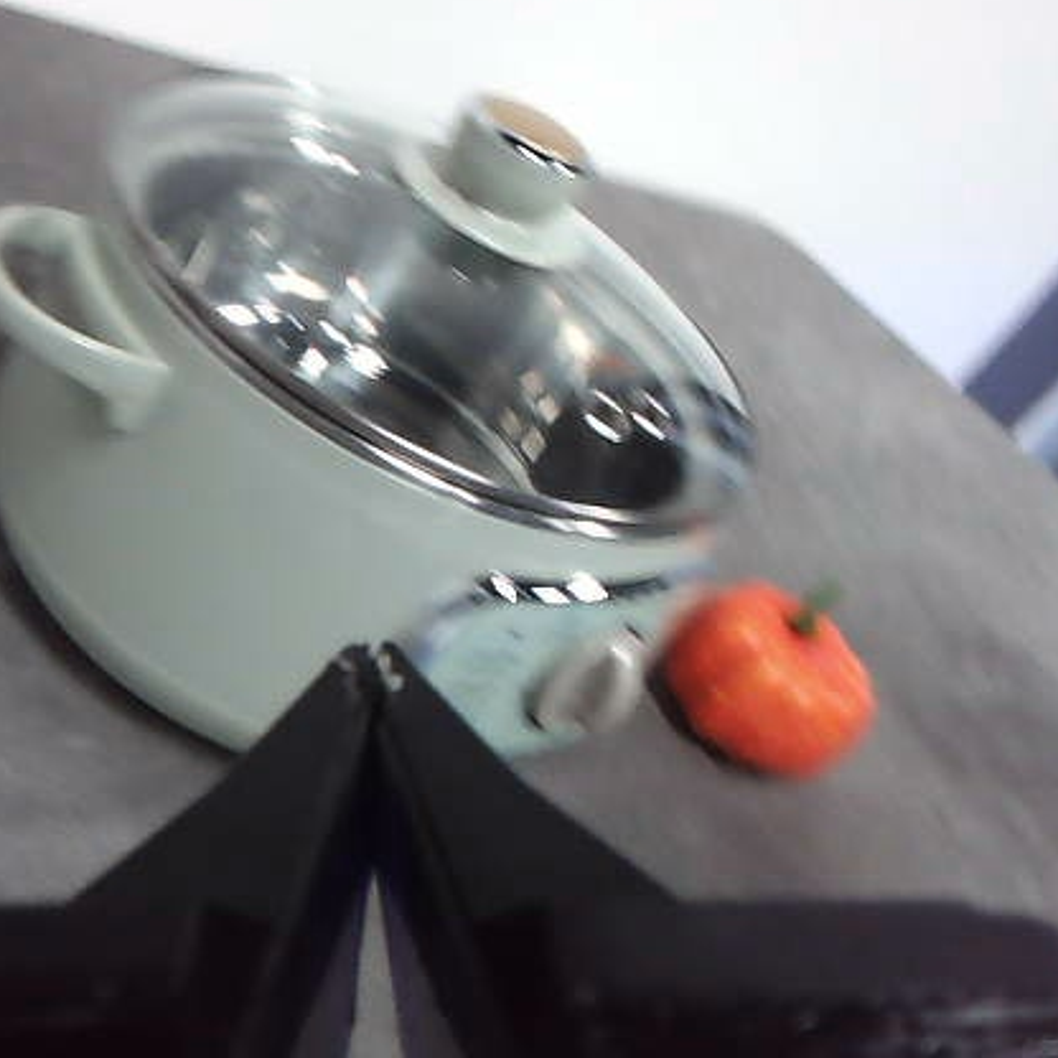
### If I tell someone standing where the camera is to look left of the orange pumpkin to find the knob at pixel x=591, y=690, is that correct advice?
yes

### If the robot grabbed the knob when it meant to grab the orange pumpkin, did it err to the right or left?
left

### Would it be a mistake to say the knob is smaller than the orange pumpkin?
no

### Suppose the right arm holds the knob and the left arm holds the orange pumpkin, each across its width. Which arm has its fingers closer together, right arm or left arm?
right arm

